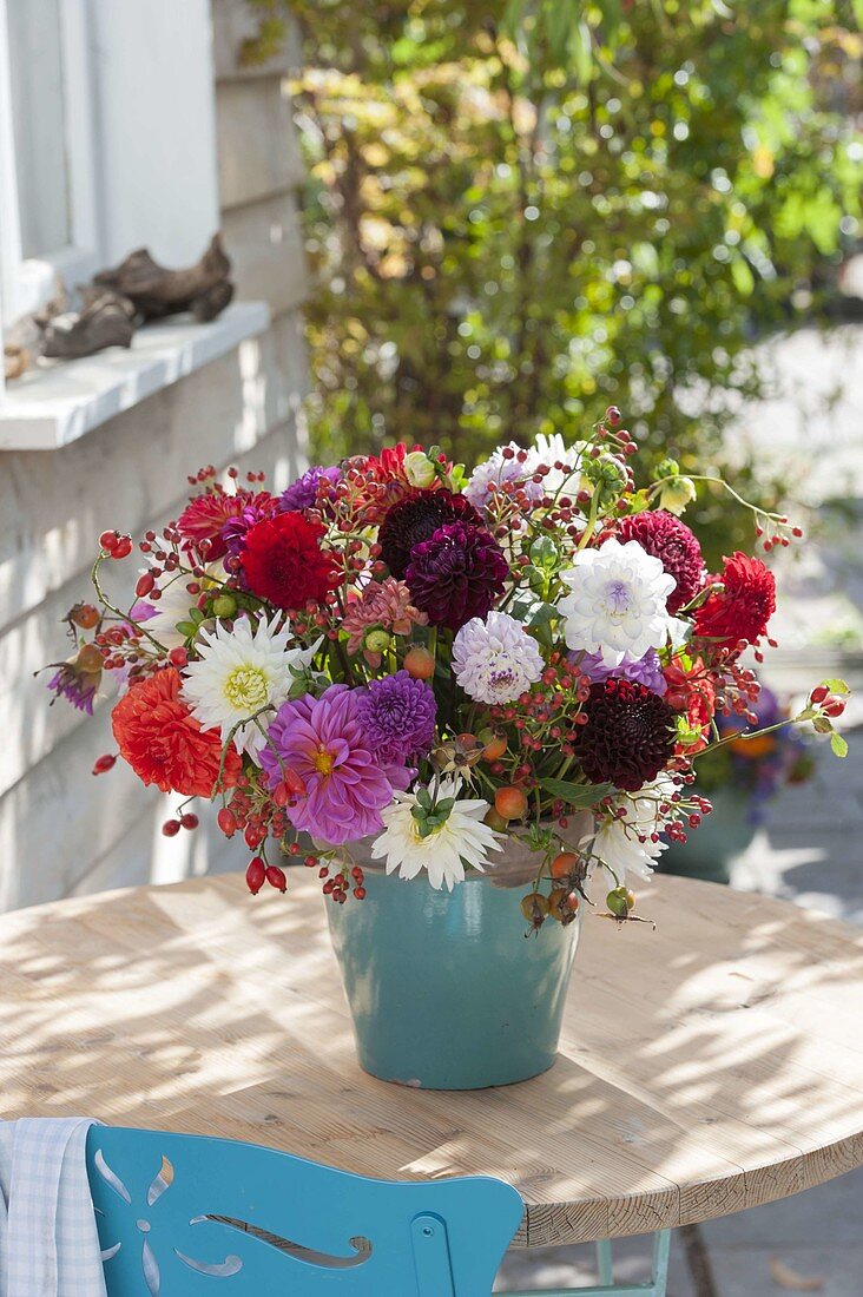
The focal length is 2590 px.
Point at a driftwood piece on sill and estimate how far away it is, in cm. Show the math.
Position in the image: (172, 284)
Endpoints: (93, 283), (232, 284)
Apparent span = sqrt((232 - 93)**2 + (284 - 283)**2) = 139 px
Real span ~ 15.1 cm
Depth = focal length * real span / apparent span = 2590 * 15.1 / 139 = 281.4 cm
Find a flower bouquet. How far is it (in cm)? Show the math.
Position in the image: (440, 712)
Endpoints: (77, 647), (836, 744)
Apparent span = sqrt((836 - 77)**2 + (744 - 647)**2) = 765 px
Real span ~ 53.6 cm
Depth = focal length * real span / apparent span = 2590 * 53.6 / 765 = 181.5 cm
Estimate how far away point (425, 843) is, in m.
1.78
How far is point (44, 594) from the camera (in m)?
2.47
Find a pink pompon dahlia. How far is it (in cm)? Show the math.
Position in the image: (329, 766)
Endpoints: (300, 698), (358, 837)
Apparent span = sqrt((358 - 300)**2 + (837 - 698)**2) = 151 px
Real span ~ 10.2 cm
Depth = focal length * real span / apparent span = 2590 * 10.2 / 151 = 175.0 cm
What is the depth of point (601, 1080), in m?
1.91
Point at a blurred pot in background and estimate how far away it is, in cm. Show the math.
Position in the image: (739, 791)
Endpoints: (687, 877), (786, 709)
Apparent span = sqrt((786 - 687)**2 + (877 - 709)**2) = 195 px
Real span ~ 27.8 cm
Depth = focal length * real span / apparent span = 2590 * 27.8 / 195 = 369.2 cm
